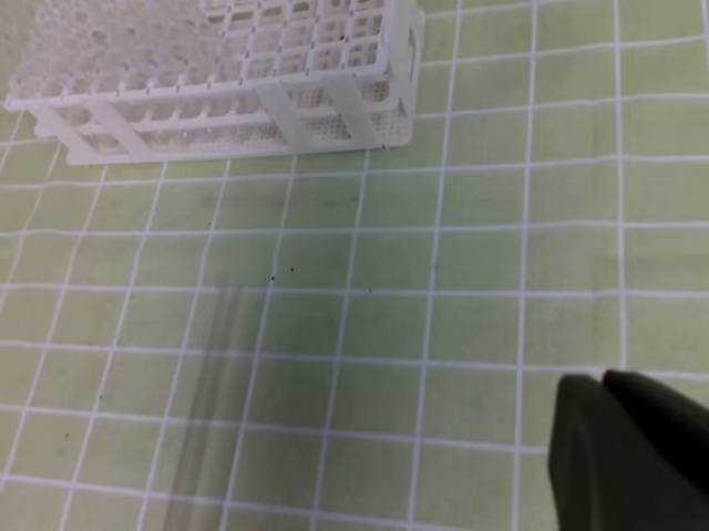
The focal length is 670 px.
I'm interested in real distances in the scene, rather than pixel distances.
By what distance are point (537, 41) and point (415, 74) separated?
7.4 cm

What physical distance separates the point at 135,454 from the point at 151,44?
0.783 feet

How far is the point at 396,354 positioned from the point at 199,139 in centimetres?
19.0

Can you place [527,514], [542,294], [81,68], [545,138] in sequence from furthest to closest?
[81,68], [545,138], [542,294], [527,514]

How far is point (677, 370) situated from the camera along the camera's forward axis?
0.308 meters

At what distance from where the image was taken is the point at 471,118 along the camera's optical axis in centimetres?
39.6

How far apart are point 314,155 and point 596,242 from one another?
0.573 ft

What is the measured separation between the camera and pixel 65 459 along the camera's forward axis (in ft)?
1.243

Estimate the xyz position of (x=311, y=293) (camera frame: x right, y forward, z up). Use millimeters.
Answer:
(-17, 378, -5)

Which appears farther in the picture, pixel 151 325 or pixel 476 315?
pixel 151 325

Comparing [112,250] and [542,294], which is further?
[112,250]

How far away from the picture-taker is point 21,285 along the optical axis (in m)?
0.441

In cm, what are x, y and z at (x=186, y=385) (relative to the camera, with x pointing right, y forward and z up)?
(-8.7, 37.7, -5.7)

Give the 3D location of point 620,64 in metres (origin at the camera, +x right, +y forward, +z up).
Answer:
(0.156, 0.382, 0.124)

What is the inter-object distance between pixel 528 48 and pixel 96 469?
347mm

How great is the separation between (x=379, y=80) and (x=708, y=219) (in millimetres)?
179

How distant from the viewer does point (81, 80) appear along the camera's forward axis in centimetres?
41.6

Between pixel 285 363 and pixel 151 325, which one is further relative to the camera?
pixel 151 325

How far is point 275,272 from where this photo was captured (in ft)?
1.285

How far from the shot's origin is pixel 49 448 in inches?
15.17

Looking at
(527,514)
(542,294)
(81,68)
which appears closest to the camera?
(527,514)

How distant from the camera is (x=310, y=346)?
14.38 inches

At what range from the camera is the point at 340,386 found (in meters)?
0.351
